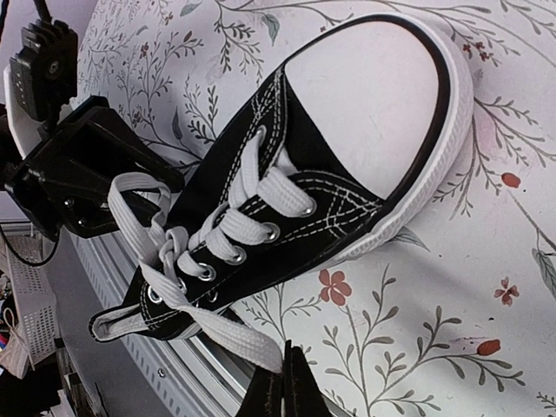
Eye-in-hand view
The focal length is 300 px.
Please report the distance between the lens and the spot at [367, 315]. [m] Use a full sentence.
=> The spot at [367, 315] has a depth from the camera of 0.129 meters.
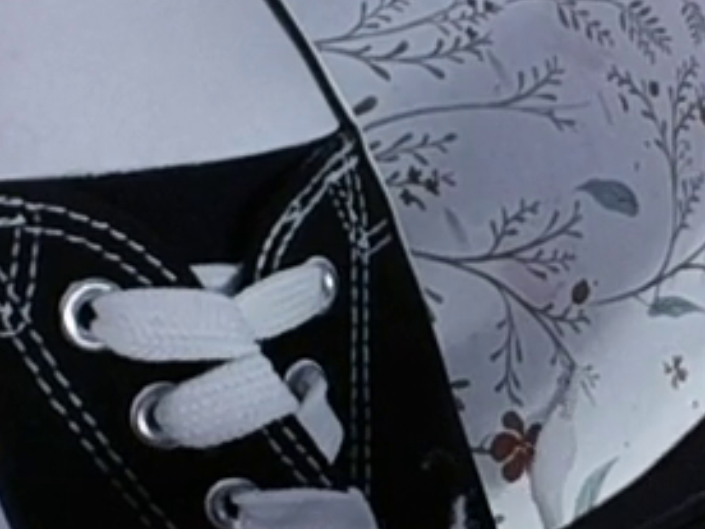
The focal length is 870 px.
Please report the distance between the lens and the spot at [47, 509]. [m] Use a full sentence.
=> The spot at [47, 509] has a depth from the camera of 0.111 meters.
